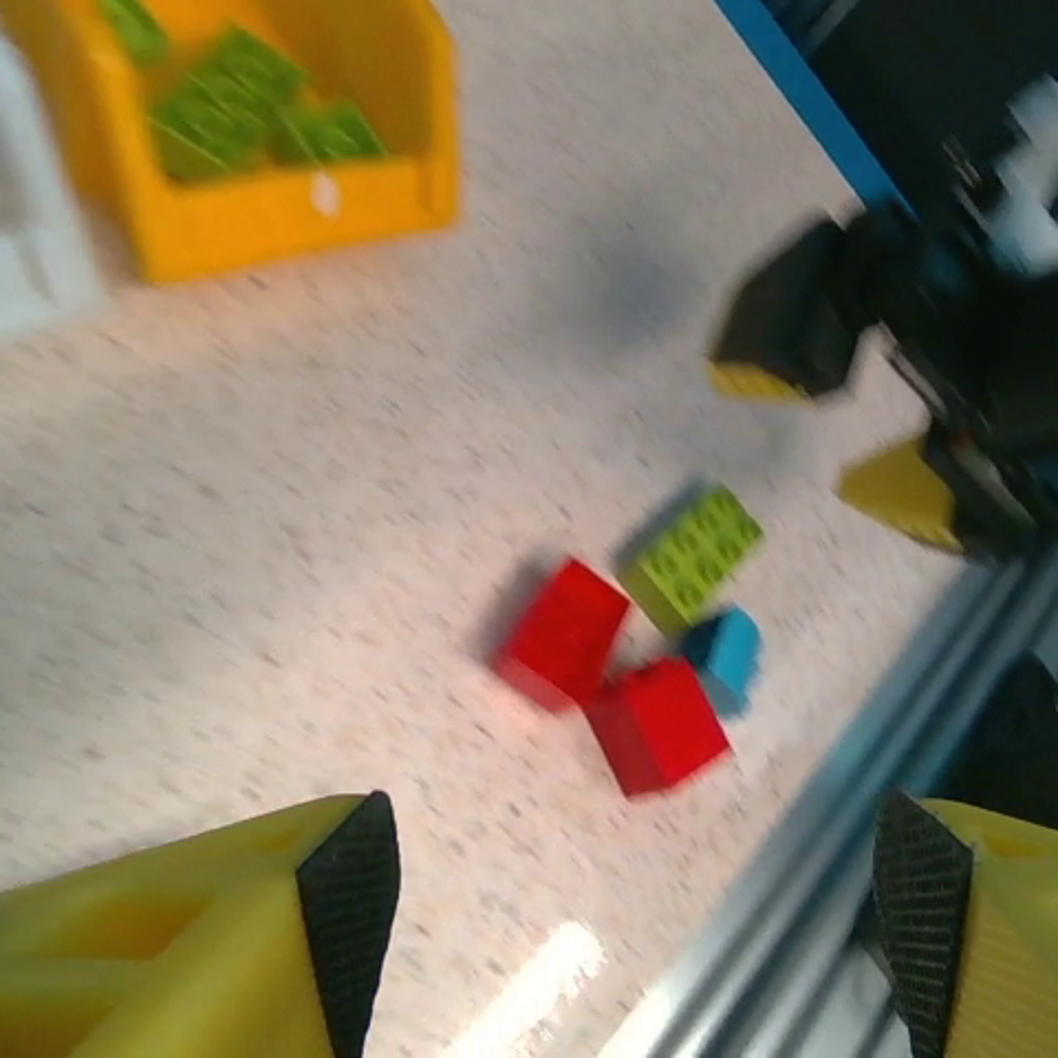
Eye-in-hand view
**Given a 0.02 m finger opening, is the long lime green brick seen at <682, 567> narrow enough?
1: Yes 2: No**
2

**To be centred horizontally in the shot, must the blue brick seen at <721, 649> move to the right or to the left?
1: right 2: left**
2

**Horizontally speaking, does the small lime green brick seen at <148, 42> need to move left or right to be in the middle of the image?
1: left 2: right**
2

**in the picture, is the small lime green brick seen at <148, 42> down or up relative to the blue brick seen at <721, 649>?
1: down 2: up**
2

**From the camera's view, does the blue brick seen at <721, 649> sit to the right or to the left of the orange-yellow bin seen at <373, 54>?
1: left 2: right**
2

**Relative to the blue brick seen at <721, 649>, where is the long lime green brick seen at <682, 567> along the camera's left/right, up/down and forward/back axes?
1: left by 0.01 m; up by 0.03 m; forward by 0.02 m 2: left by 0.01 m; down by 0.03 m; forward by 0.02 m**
1

